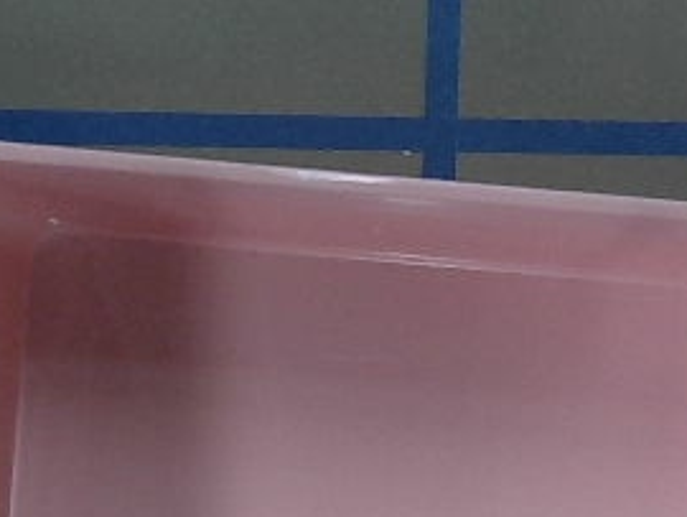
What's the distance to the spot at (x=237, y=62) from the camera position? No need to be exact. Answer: 36 centimeters.
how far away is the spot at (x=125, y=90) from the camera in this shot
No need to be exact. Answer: 36 centimeters.
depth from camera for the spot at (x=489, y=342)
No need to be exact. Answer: 36 centimeters.
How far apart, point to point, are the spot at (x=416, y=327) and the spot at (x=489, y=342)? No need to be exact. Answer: 2 centimeters.
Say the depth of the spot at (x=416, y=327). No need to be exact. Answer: 36 centimeters.
